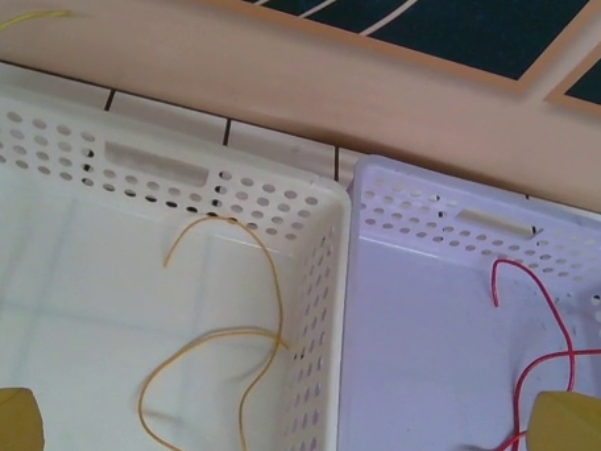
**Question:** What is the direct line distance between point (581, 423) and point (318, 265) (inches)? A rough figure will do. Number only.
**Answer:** 11

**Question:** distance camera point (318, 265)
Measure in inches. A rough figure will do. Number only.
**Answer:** 14

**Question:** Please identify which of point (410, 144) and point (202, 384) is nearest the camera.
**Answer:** point (202, 384)

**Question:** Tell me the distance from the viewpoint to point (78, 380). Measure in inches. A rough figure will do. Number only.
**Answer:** 12

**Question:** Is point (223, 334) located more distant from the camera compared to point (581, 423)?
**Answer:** yes

